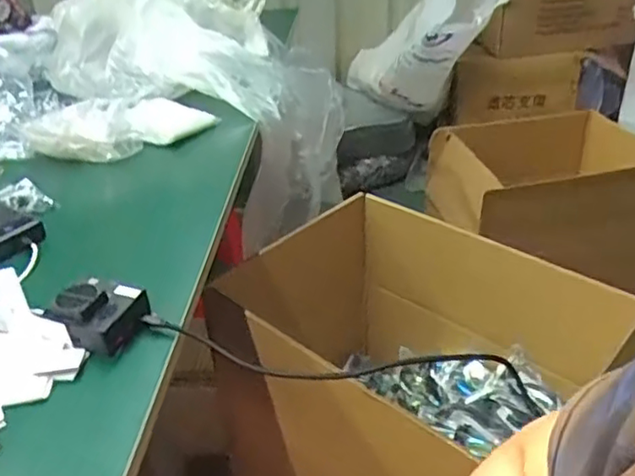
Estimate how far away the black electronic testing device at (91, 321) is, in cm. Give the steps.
Edge pixels: (132, 285), (75, 346)
Actual span ≈ 8.0 cm
Span in the image = √((132 − 75)² + (346 − 285)²) = 83 px
Focal length ≈ 620 px
Depth = focal length × actual span ÷ span in the image = 620 × 8.0 ÷ 83 = 59.8 cm
